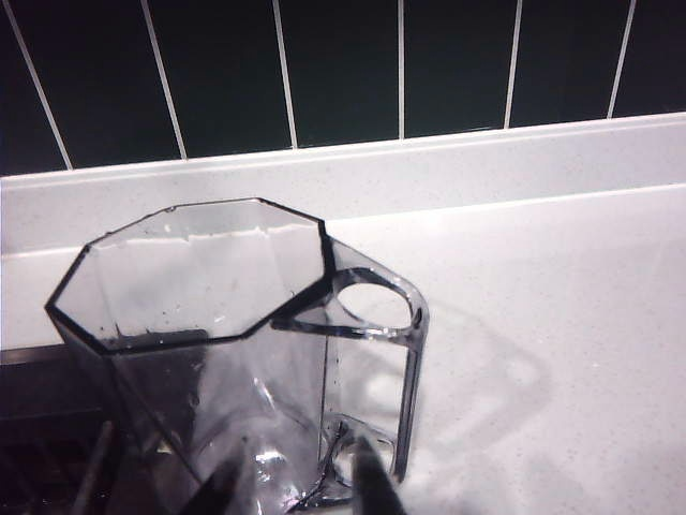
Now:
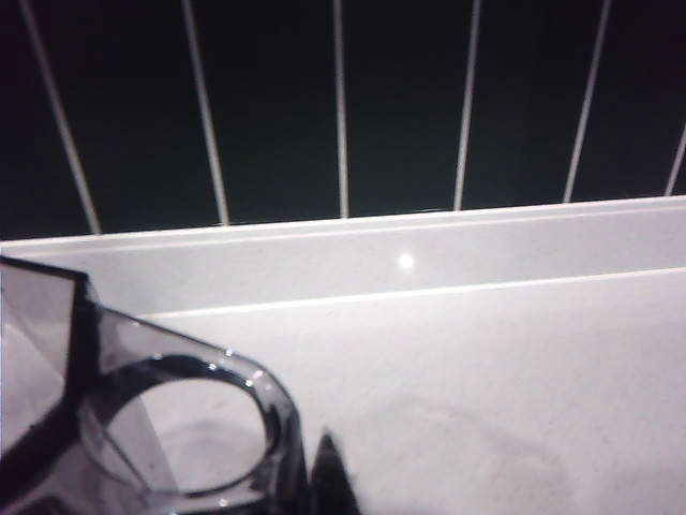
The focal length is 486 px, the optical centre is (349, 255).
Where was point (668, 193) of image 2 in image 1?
out of view
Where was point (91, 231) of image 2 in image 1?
[181, 155]
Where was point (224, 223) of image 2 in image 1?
[294, 146]
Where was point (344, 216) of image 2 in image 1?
[401, 136]
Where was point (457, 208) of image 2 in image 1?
[506, 126]
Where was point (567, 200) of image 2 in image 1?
[610, 115]
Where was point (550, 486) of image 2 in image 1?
[598, 347]
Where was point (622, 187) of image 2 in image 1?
[662, 102]
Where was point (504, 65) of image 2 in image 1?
out of view
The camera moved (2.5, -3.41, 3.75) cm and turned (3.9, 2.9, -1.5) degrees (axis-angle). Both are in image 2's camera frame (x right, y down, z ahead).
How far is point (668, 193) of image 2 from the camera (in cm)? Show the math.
In image 1: out of view, so can't triangulate
Depth by eye ≈ 34.8 cm
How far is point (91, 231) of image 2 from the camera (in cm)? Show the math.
In image 1: (181, 155)
Lens distortion: small
With the camera's turn undone = (181, 155) rotated by (-3.9, -2.9, 1.5) degrees = (157, 183)
Parallax in x = 157 - 91 = 66 px
Pixels from centre = 157 - 349 = -192 px
Depth = (focal length * move right - pixels from centre * move ahead) / parallax = (486 * 2.5 - (-192) * 3.75) / 66 = (1215 - (-720)) / 66 = 1935 / 66 = 29.3 cm
